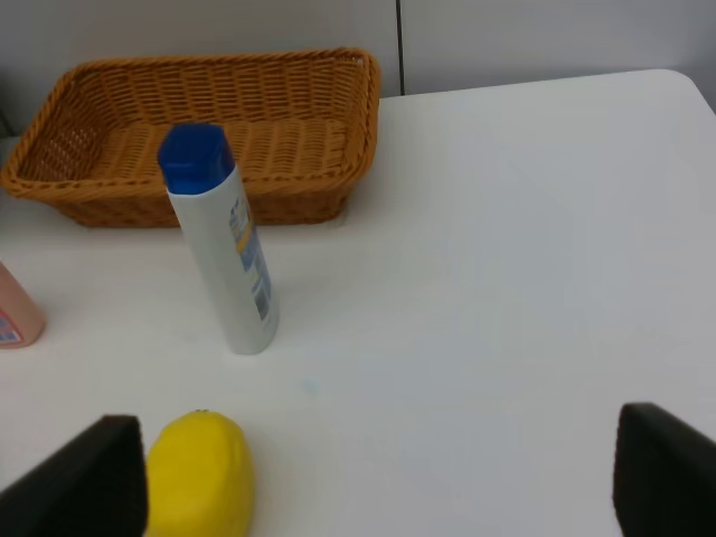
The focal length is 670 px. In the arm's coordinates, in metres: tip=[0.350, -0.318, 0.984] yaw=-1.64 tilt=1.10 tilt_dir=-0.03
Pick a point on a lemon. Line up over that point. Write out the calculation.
Lemon: at (198, 474)
Where the gripper would land: below the image
Offset right in the image ≈ -0.106 m
Offset up in the image ≈ 0.097 m
Image right, in the arm's axes = (cos(yaw), sin(yaw)) = (cos(-1.64), sin(-1.64)) = (-0.069, -0.998)
Image up, in the arm's axes = (-sin(yaw), cos(yaw)) = (0.998, -0.069)
Move = offset right × image right + offset up × image up = -0.106 × (-0.069, -0.998) + 0.097 × (0.998, -0.069) = (0.104, 0.099) m
Target = tip + move = (0.350, -0.318) + (0.104, 0.099) = (0.454, -0.219) m
Distance to move = √(0.104² + 0.099²) = 0.144 m
Already lined up (within 0.02 m)? 0.144 ≥ 0.02, so no
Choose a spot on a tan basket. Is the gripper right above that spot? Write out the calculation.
Tan basket: at (312, 189)
Where the gripper would land: below the image
Offset right in the image ≈ -0.053 m
Offset up in the image ≈ 0.315 m
Image right, in the arm's axes = (cos(yaw), sin(yaw)) = (cos(-1.64), sin(-1.64)) = (-0.069, -0.998)
Image up, in the arm's axes = (-sin(yaw), cos(yaw)) = (0.998, -0.069)
Move = offset right × image right + offset up × image up = -0.053 × (-0.069, -0.998) + 0.315 × (0.998, -0.069) = (0.318, 0.031) m
Target = tip + move = (0.350, -0.318) + (0.318, 0.031) = (0.668, -0.287) m
Distance to move = √(0.318² + 0.031²) = 0.320 m
Lined up (within 0.02 m)? 0.320 ≥ 0.02, so no
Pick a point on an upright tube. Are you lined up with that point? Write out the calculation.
Upright tube: at (223, 252)
Where the gripper would land: below the image
Offset right in the image ≈ -0.096 m
Offset up in the image ≈ 0.213 m
Image right, in the arm's axes = (cos(yaw), sin(yaw)) = (cos(-1.64), sin(-1.64)) = (-0.069, -0.998)
Image up, in the arm's axes = (-sin(yaw), cos(yaw)) = (0.998, -0.069)
Move = offset right × image right + offset up × image up = -0.096 × (-0.069, -0.998) + 0.213 × (0.998, -0.069) = (0.219, 0.081) m
Target = tip + move = (0.350, -0.318) + (0.219, 0.081) = (0.569, -0.237) m
Distance to move = √(0.219² + 0.081²) = 0.233 m
Lined up (within 0.02 m)? 0.233 ≥ 0.02, so no
